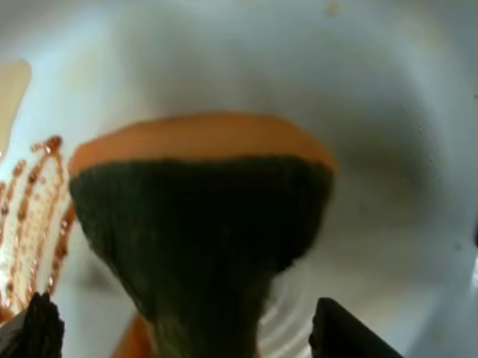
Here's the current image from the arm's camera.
Where do I need to move, side to side and up and down, to be pointing at the plate at pixel (334, 22) in centimeters? Right 3.6 centimetres; up 5.6 centimetres.
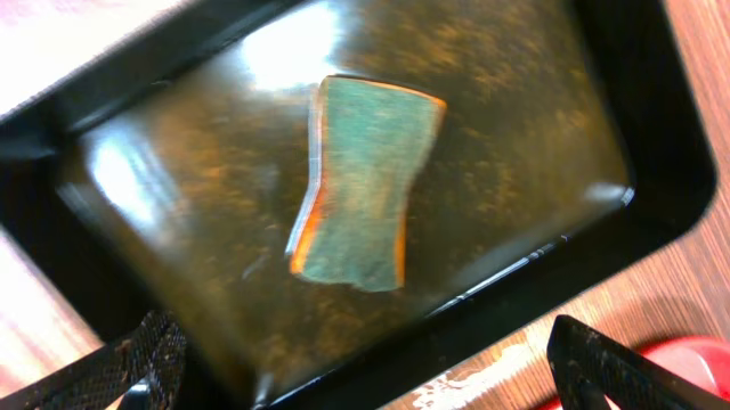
Where do I need to move, side to side and up and down, to be pointing at the sponge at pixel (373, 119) in centimeters? Right 0.4 centimetres; up 3.0 centimetres.
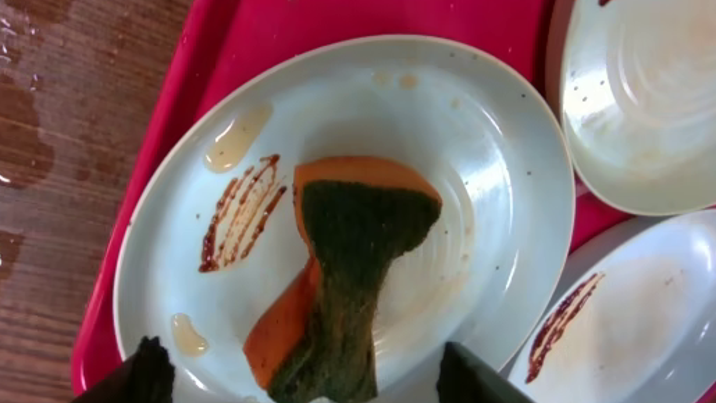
Where do I need to move, side to side and up and down, to be pointing at the plate at pixel (408, 97) in centimeters? Right 3.8 centimetres; up 3.6 centimetres.
